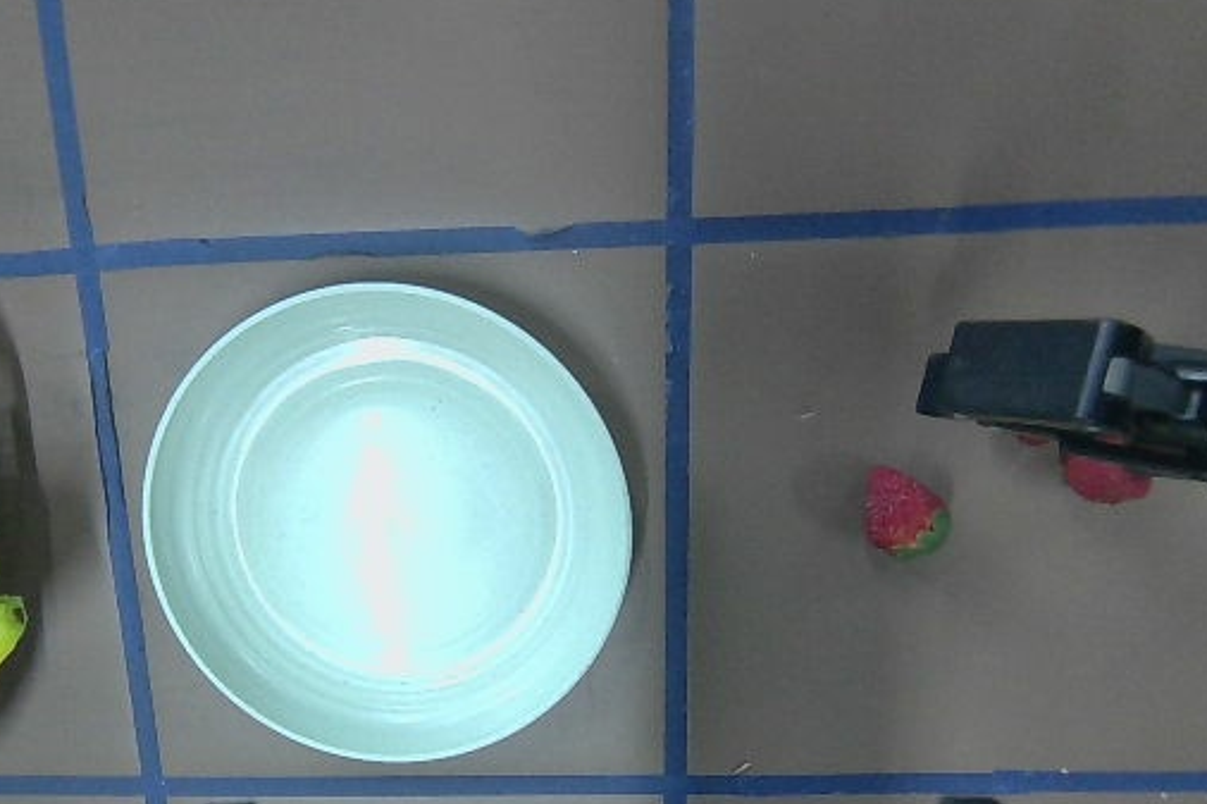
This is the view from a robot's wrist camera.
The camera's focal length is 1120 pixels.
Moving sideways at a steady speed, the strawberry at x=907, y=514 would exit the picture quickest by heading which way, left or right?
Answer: right
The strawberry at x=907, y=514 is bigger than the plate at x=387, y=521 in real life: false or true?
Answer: false
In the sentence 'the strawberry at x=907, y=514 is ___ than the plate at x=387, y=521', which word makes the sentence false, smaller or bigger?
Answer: bigger
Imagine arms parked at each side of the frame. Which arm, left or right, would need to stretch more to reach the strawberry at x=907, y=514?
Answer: left
